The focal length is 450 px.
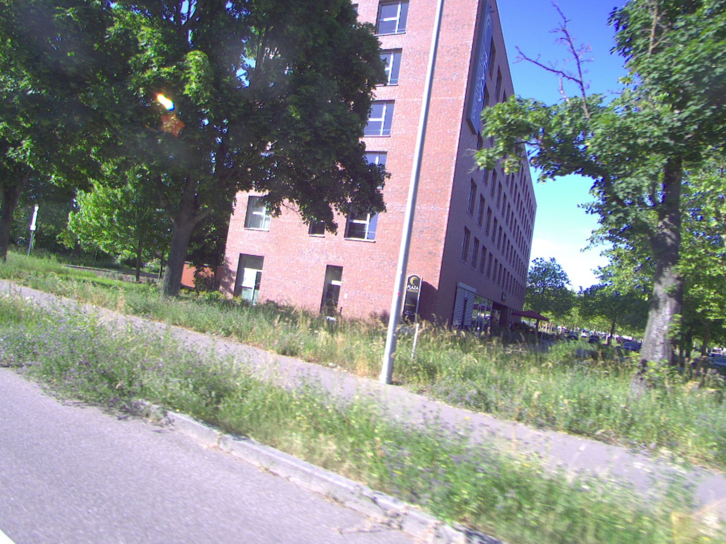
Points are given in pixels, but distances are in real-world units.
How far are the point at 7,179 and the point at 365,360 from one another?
56.0 ft

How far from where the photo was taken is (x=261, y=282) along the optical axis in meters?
28.8

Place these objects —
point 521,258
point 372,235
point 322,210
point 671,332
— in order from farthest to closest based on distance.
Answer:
1. point 521,258
2. point 372,235
3. point 322,210
4. point 671,332

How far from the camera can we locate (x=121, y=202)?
2982cm

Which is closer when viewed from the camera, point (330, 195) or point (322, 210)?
point (322, 210)

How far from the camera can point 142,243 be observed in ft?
110

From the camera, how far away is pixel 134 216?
30.5 meters

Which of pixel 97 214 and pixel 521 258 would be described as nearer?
pixel 97 214

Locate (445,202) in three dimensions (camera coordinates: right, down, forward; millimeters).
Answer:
(4523, -3613, 24425)

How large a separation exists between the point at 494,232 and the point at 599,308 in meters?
43.3

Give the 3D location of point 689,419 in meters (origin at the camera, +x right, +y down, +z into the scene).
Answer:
(4.52, 1.96, 6.08)

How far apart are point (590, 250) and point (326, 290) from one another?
1446cm

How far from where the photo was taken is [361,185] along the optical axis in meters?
13.7

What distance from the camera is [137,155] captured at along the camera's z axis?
10766 millimetres

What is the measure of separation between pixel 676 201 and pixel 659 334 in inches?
80.5

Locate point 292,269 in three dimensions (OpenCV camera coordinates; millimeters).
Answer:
(-4389, -176, 28017)

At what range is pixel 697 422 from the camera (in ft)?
18.7

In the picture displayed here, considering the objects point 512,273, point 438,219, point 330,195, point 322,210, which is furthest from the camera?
point 512,273

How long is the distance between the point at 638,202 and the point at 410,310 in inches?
672

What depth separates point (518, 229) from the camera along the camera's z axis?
56.1 m

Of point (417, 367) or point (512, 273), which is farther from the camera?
point (512, 273)

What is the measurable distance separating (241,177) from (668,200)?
1152cm

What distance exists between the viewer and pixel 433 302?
24.2m
